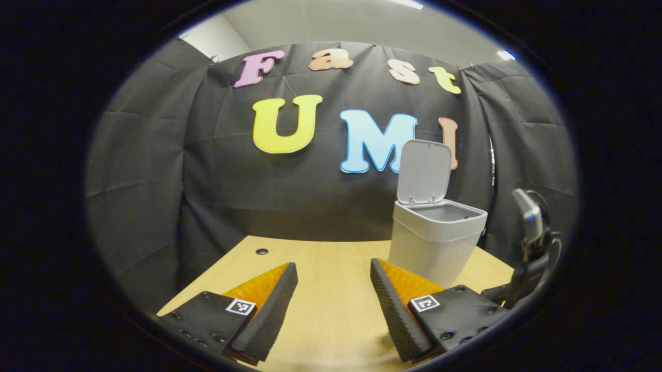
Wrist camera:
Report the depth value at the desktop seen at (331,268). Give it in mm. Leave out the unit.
566

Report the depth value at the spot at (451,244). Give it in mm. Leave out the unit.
257

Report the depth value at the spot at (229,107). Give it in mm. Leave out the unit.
691

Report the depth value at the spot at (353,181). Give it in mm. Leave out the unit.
757

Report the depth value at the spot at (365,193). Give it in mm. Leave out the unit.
765

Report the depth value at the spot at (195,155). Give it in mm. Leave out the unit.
723

